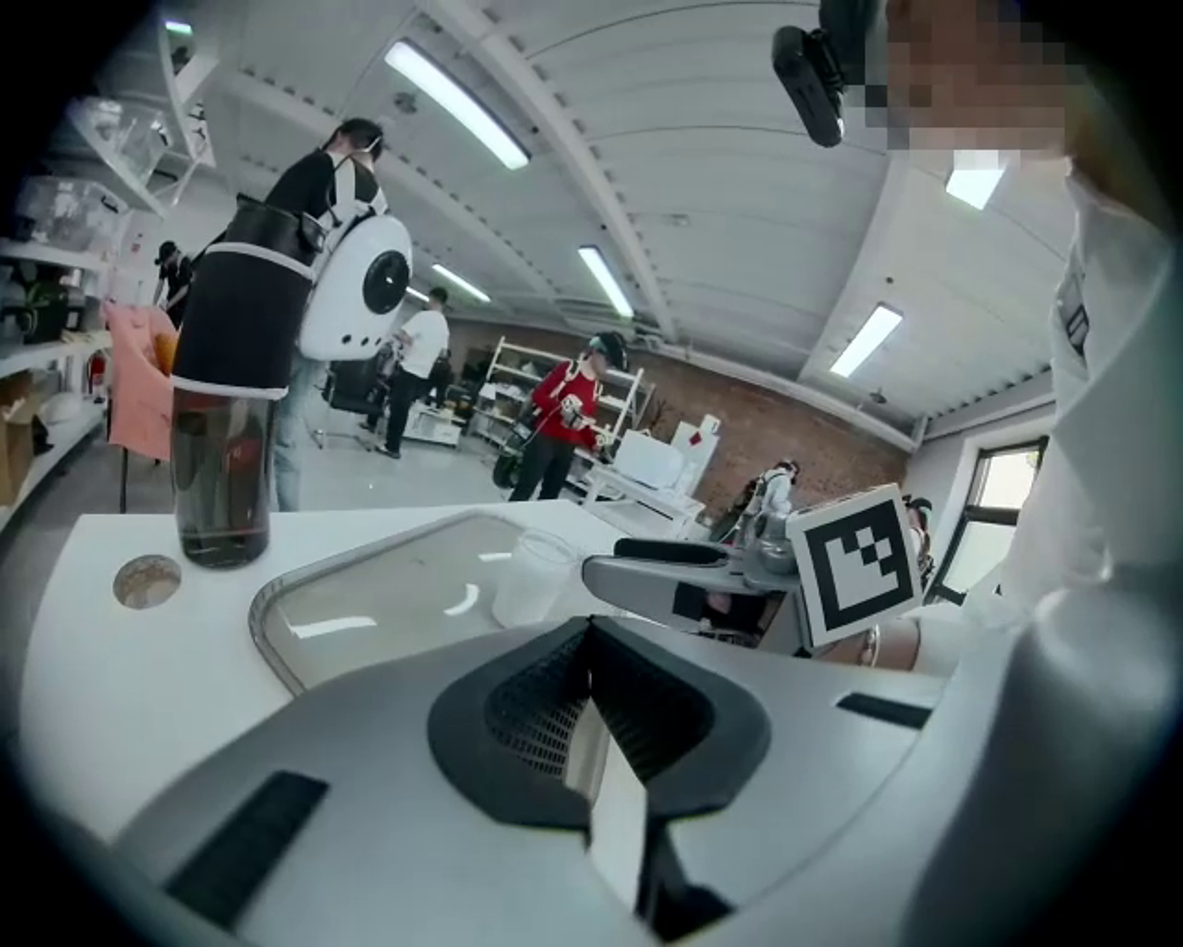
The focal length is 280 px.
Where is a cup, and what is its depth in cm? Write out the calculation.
Pixel: (536, 574)
Edge pixels: (503, 566), (557, 596)
Apparent size = √((557 - 503)² + (596 - 566)²) = 62 px
Physical size ≈ 5.4 cm
Distance = focal length · physical size / apparent size = 280 · 5.4 / 62 = 24.4 cm
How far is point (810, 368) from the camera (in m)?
2.748
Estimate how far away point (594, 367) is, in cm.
153.6
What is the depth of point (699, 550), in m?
0.213
